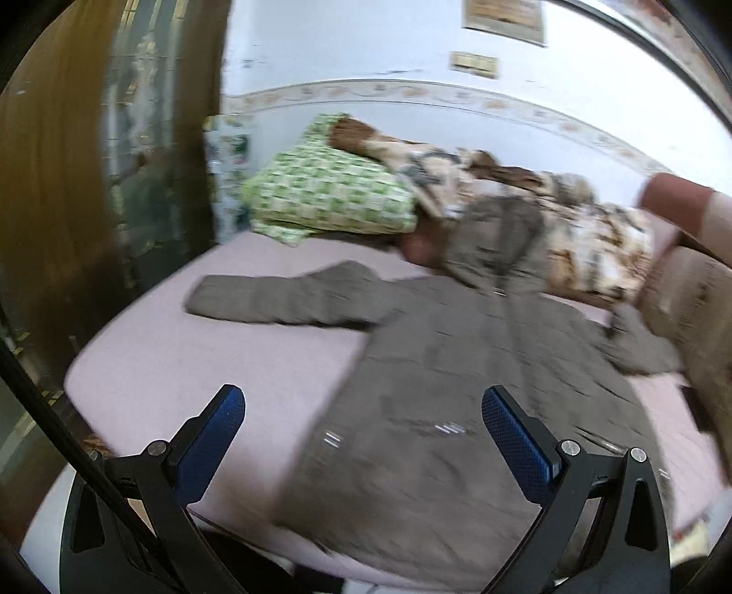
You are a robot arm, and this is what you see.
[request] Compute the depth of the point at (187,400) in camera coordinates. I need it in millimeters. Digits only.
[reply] 334
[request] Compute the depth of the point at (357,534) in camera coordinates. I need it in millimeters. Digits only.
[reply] 198
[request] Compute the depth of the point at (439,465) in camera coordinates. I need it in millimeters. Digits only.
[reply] 269
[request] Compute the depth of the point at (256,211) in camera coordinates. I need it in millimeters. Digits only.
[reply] 759
